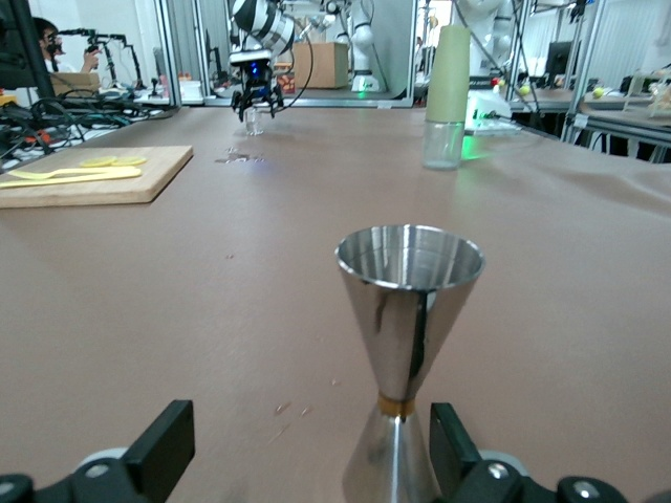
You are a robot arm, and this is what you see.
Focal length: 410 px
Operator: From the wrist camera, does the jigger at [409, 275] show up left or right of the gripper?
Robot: right
